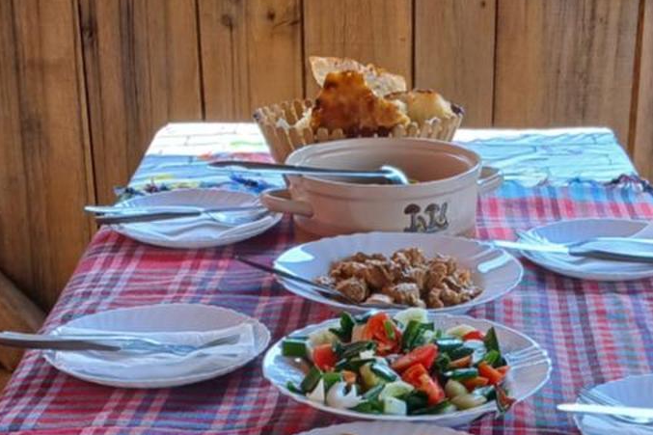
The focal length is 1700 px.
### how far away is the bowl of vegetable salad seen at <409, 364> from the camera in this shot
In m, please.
1.62 m.

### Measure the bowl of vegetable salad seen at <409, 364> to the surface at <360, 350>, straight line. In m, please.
0.05 m.

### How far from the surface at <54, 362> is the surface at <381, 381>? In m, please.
0.37 m.

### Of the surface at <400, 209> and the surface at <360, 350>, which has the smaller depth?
The surface at <360, 350>.

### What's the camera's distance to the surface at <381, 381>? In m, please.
1.59 m.

